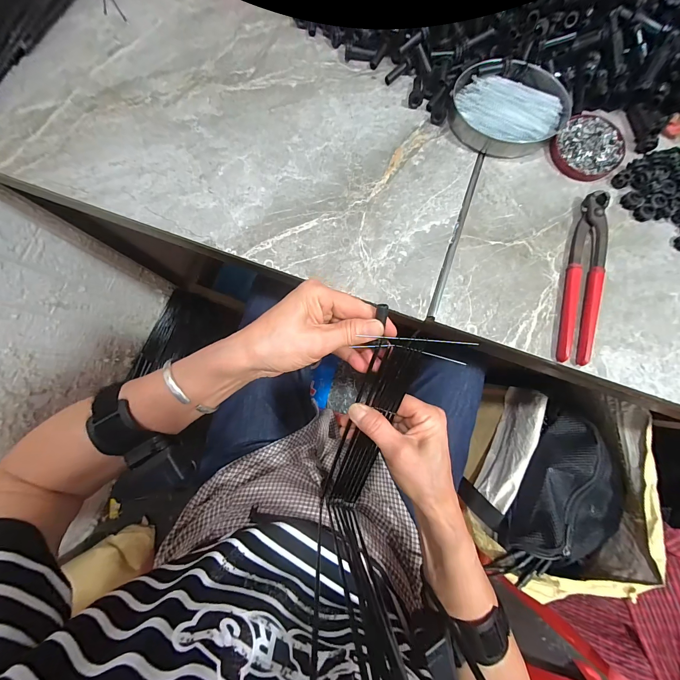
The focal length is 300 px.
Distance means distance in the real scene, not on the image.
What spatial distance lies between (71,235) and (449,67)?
72.5 centimetres

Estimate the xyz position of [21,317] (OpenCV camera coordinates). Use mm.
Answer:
(-606, -43, 563)

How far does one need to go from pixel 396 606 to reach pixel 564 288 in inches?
15.22

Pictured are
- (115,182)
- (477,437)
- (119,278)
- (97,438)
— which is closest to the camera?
(97,438)

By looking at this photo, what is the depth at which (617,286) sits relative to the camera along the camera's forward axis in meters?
0.340

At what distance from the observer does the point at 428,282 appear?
0.341 meters

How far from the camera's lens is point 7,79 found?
0.369 meters

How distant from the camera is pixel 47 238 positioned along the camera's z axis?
1.834 ft

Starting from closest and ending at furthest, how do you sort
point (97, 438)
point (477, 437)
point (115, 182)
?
point (97, 438) < point (115, 182) < point (477, 437)

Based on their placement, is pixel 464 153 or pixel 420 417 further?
pixel 464 153

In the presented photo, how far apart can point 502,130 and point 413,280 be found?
21.3 centimetres

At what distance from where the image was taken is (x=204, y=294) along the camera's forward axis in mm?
997

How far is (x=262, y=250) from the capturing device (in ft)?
1.132

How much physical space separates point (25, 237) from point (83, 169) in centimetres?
30.5

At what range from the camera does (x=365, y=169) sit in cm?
36.2

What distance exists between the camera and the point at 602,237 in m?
0.339

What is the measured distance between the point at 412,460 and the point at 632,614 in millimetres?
607

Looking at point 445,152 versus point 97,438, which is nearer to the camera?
point 97,438

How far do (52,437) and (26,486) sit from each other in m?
0.039

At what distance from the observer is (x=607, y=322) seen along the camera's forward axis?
1.088ft

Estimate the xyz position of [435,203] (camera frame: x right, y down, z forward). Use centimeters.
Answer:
(11.5, -16.5, 35.6)

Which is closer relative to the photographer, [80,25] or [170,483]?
[170,483]

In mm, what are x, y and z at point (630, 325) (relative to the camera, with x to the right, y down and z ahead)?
(326, -17, 332)
